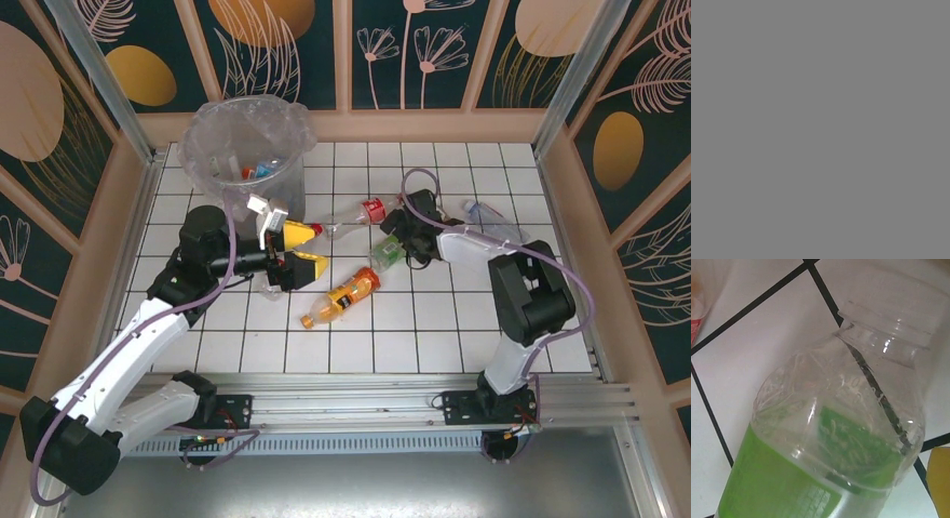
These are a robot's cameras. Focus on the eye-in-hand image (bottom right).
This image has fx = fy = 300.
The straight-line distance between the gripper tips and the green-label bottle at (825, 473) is 11 mm.
